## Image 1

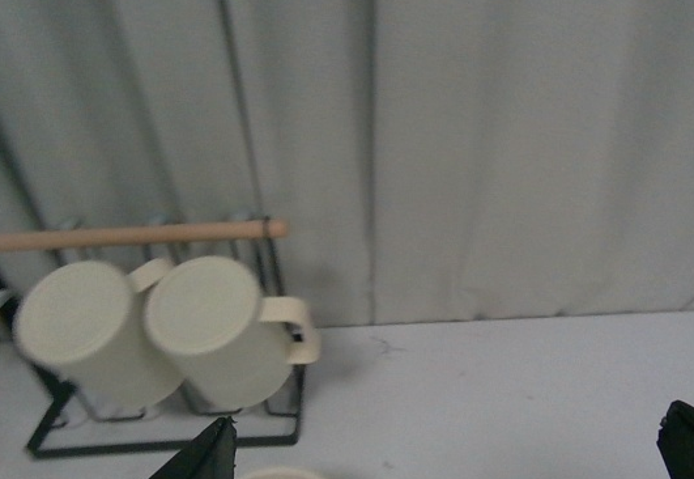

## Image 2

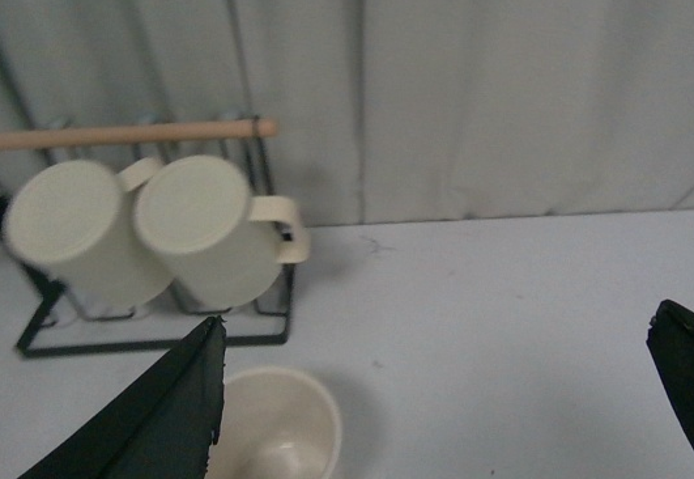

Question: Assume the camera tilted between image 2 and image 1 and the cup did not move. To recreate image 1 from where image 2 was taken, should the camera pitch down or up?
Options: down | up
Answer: up

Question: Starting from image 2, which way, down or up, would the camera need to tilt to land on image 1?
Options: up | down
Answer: up

